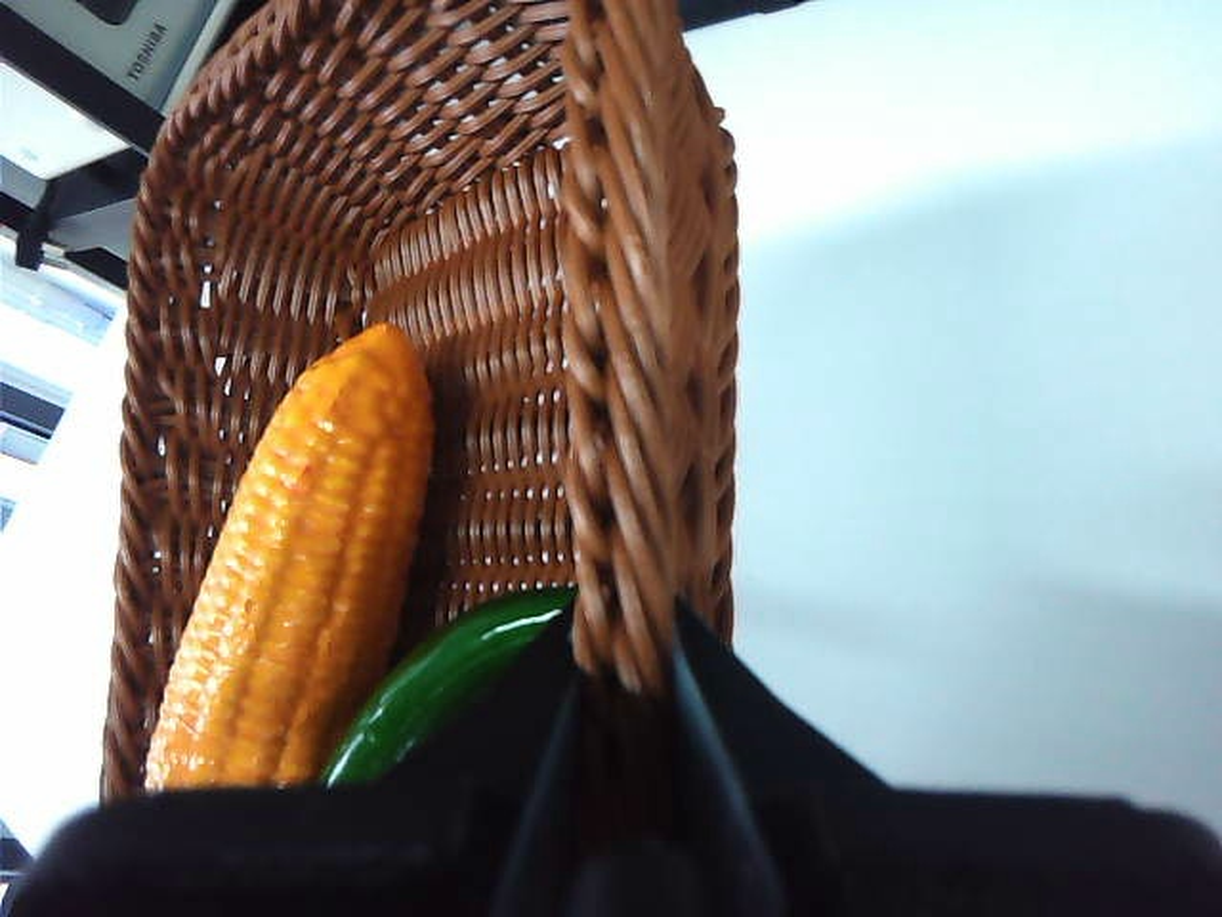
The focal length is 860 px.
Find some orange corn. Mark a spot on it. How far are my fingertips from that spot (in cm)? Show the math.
Where the fingertips would meet: at (625, 622), depth ≈ 13.4 cm
Orange corn: at (291, 629), depth ≈ 19.4 cm
Ahead = object depth - fingertip depth = 19.4 - 13.4 = 6.0 cm
Right of the fingertips ≈ -7.5 cm
Down from the fingertips ≈ 1.3 cm
Distance = √(ahead² + right² + down²) = √(6.0² + (-7.5)² + 1.3²) = 9.7 cm
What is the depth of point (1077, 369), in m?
0.292
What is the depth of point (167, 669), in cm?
23.0
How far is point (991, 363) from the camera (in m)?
0.311
